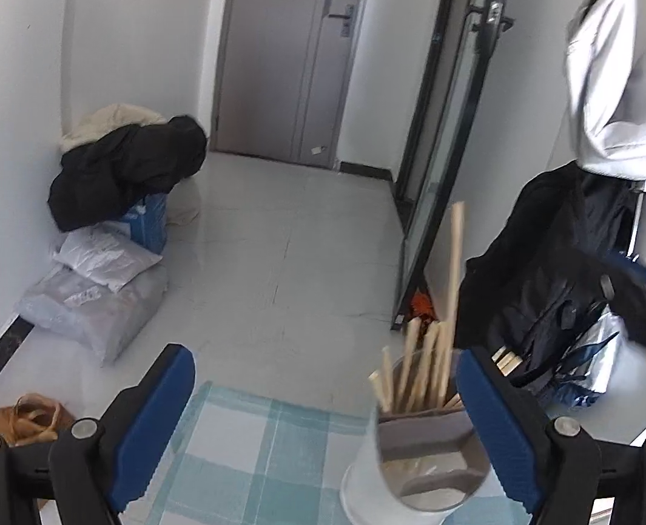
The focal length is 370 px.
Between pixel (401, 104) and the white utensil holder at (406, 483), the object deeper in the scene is pixel (401, 104).
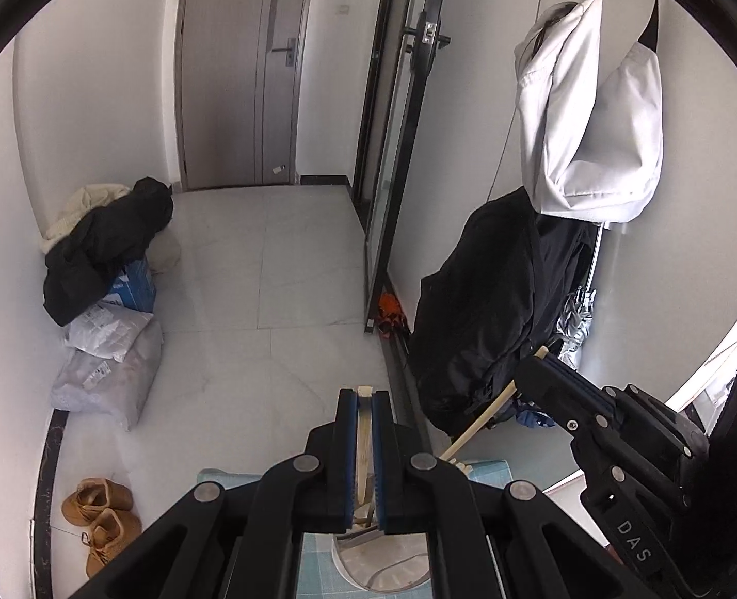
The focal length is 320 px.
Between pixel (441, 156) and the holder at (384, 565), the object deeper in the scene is pixel (441, 156).
